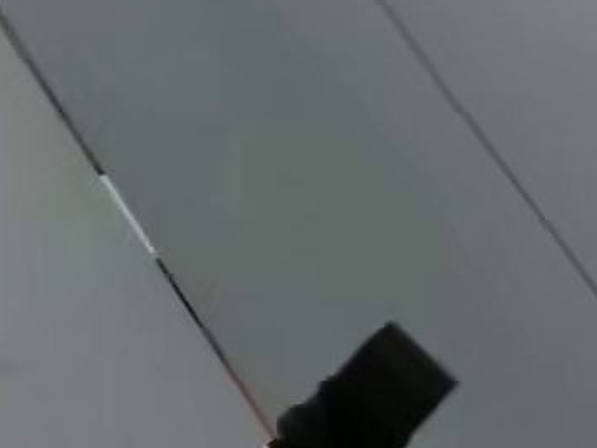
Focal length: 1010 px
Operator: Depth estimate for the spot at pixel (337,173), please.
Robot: 70.2 centimeters
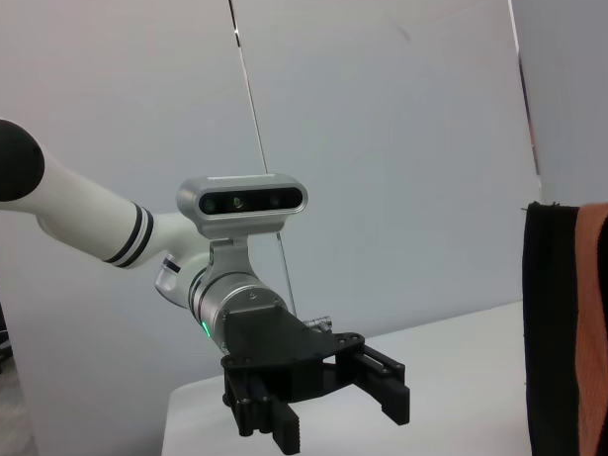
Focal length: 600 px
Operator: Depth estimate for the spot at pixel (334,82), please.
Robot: 87.4 centimeters
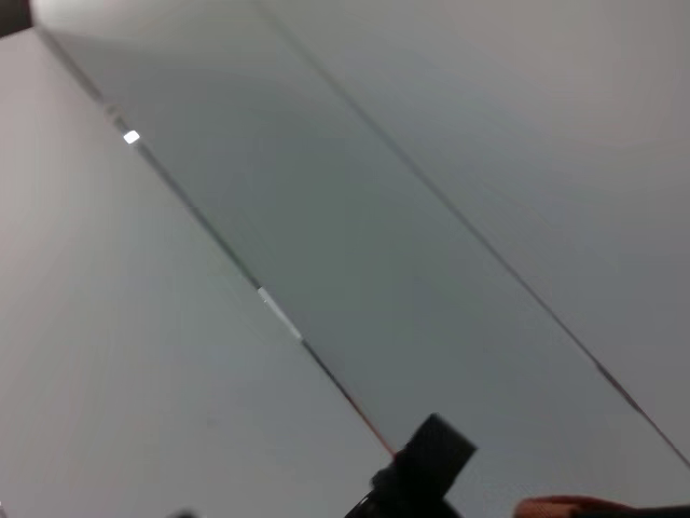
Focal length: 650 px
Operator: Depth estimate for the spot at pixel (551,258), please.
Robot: 56.7 centimeters
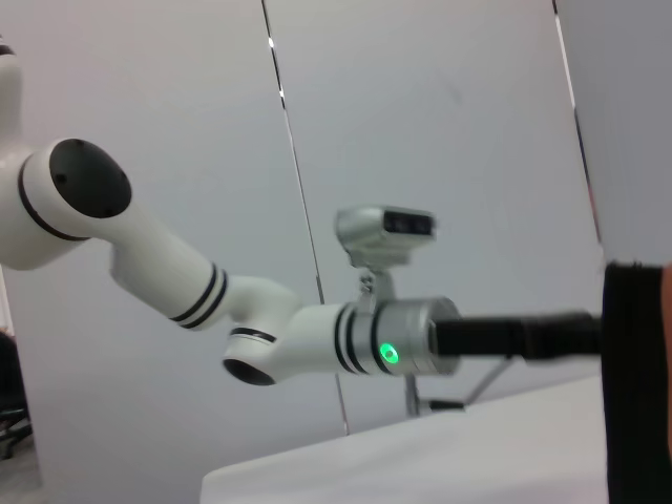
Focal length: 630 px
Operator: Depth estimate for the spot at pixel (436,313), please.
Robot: 50.1 centimeters
